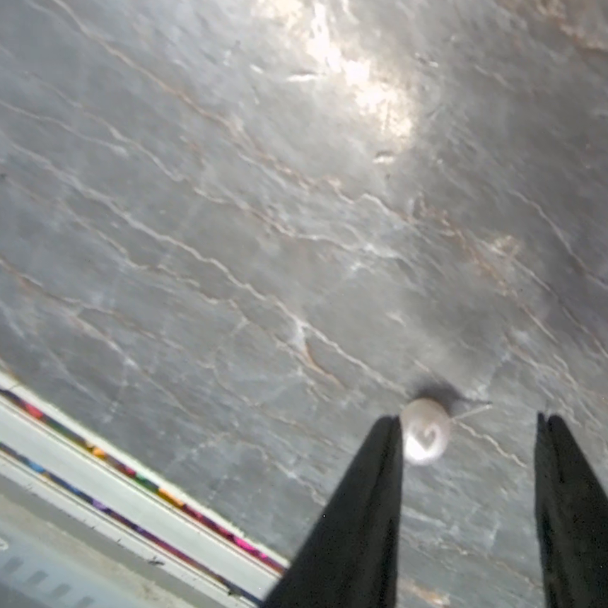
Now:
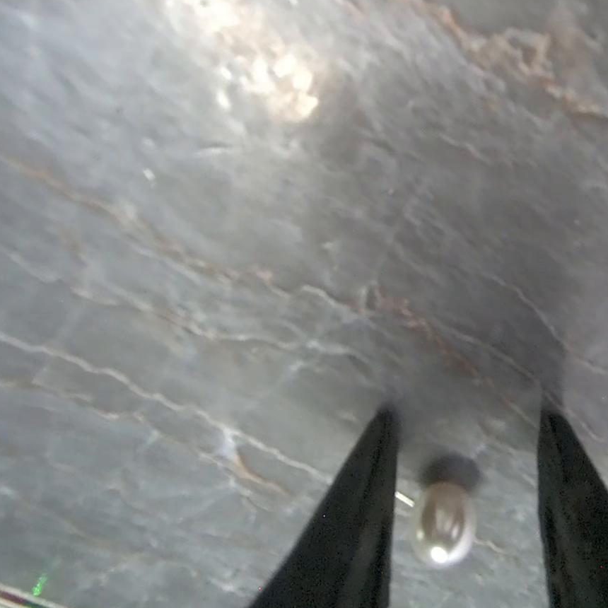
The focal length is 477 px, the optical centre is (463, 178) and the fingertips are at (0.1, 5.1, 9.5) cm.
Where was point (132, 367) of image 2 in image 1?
[230, 258]
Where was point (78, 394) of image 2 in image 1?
[189, 279]
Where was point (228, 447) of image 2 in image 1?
[299, 338]
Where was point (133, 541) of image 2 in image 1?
[220, 419]
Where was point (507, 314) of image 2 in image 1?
[529, 229]
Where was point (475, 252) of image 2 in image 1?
[502, 170]
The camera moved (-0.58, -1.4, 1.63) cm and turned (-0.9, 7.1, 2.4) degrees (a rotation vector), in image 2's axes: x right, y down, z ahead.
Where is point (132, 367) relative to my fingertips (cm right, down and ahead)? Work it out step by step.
Match in image 1: (230, 258)
Lens distortion: small
With the camera's turn undone = (230, 258) rotated by (0.9, -7.1, -2.4) degrees = (156, 267)
Parallax in y = 267 - 367 = -100 px
Pixels from centre = 267 - 178 = 89 px
Depth = (focal length * move down - pixels from centre * move ahead) / parallax = (477 * (-1.4) - 89 * 1.63) / (-100) = (-667.8 - 145.07) / (-100) = -812.87 / (-100) = 8.1 cm
Right of the camera ≈ -5.7 cm
Down from the camera ≈ 3.0 cm
From the fingertips = (right, down, depth) - fingertips = (-5.7, 3.0, 8.1) - (0.1, 5.1, 9.5) = (-5.8, -2.1, -1.4) cm
If I closed now, would that point be between the fingertips? no
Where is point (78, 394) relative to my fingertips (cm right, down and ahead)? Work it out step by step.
Match in image 1: (189, 279)
Lens distortion: small
With the camera's turn undone = (189, 279) rotated by (0.9, -7.1, -2.4) degrees = (110, 293)
Parallax in y = 293 - 394 = -101 px
Pixels from centre = 293 - 178 = 115 px
Depth = (focal length * move down - pixels from centre * move ahead) / parallax = (477 * (-1.4) - 115 * 1.63) / (-101) = (-667.8 - 187.45) / (-101) = -855.25 / (-101) = 8.5 cm
Right of the camera ≈ -6.9 cm
Down from the camera ≈ 3.6 cm
From the fingertips = (right, down, depth) - fingertips = (-6.9, 3.6, 8.5) - (0.1, 5.1, 9.5) = (-7.0, -1.5, -1.0) cm
If I closed now, would that point be between the fingertips? no
